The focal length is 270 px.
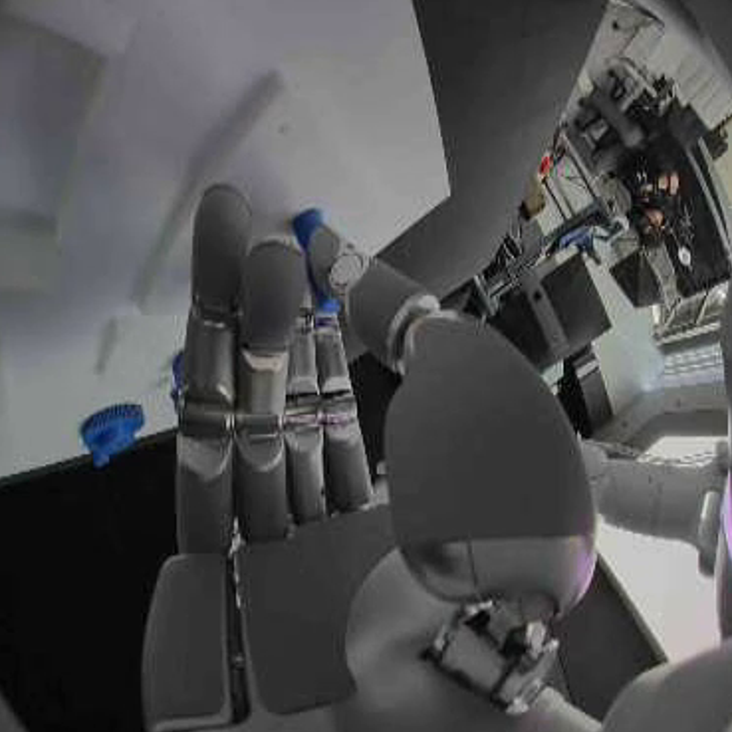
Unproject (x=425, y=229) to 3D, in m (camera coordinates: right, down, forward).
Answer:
(0.057, -0.105, 0.238)

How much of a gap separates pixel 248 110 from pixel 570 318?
1.21 m

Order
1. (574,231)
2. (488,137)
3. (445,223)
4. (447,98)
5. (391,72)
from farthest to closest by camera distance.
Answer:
(574,231) > (445,223) > (488,137) > (447,98) > (391,72)

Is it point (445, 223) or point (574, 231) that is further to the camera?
point (574, 231)

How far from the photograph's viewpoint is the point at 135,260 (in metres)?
0.09

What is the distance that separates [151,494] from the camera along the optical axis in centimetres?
53.2

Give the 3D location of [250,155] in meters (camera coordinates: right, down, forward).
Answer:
(-0.043, -0.063, 0.083)

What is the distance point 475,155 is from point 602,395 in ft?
10.46

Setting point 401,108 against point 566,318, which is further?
point 566,318

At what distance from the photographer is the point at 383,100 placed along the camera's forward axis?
92 mm

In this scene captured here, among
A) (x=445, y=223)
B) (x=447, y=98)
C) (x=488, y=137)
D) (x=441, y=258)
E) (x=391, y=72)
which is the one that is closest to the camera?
(x=391, y=72)

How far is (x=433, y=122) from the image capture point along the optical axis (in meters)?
0.12

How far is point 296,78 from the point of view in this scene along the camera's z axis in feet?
0.22

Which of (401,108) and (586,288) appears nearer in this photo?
(401,108)

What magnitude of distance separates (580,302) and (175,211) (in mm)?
1235

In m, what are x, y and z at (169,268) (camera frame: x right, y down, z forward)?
(-0.091, -0.035, 0.101)

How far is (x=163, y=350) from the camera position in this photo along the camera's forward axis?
0.15 metres

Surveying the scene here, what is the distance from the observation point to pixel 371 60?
73 mm

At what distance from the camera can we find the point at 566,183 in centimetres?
202.3

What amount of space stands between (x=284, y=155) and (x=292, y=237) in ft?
0.15

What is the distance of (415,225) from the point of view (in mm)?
220

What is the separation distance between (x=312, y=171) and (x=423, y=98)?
0.196 ft
